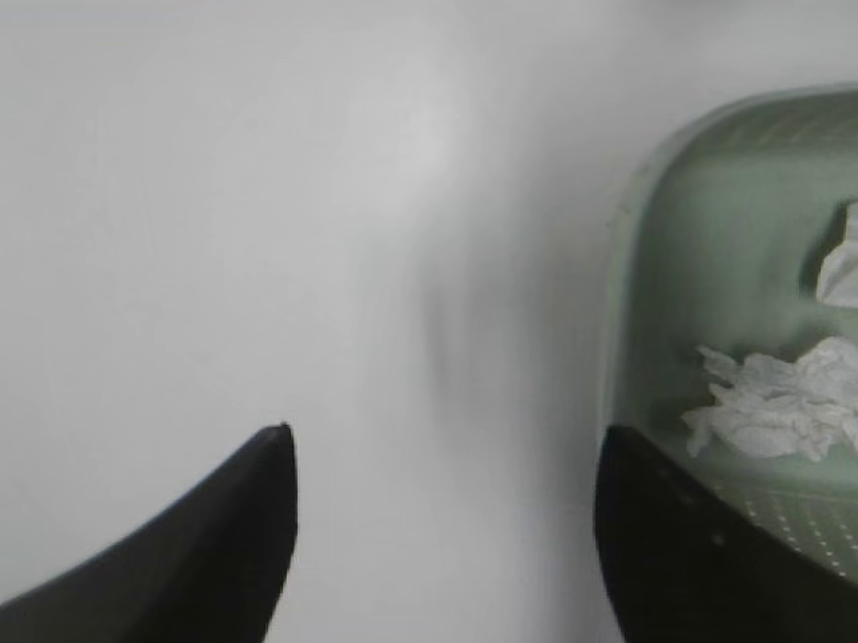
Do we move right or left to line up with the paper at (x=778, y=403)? right
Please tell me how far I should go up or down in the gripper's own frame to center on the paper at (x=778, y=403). down by 5.2 centimeters
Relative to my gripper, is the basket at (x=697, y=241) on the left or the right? right
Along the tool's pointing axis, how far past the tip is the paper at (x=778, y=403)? 11.7 centimeters
